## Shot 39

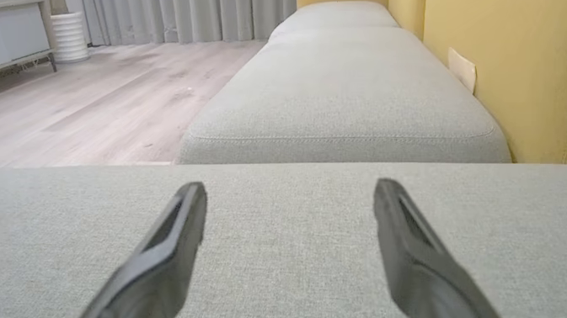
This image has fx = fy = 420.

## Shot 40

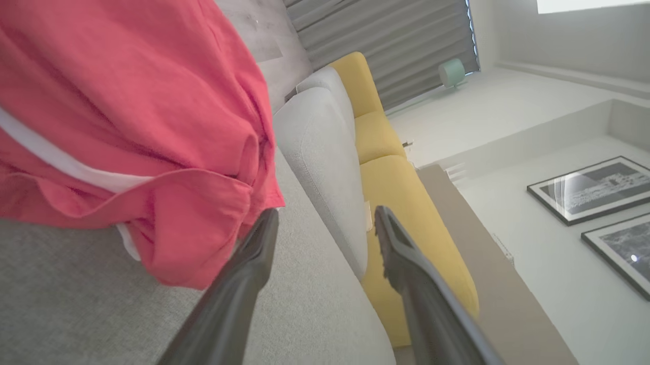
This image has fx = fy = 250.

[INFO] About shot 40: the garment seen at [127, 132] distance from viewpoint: 0.11 meters.
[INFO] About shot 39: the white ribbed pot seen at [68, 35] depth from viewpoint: 3.18 meters.
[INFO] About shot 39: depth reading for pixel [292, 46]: 1.21 meters.
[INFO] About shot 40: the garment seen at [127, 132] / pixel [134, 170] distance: 0.02 meters.
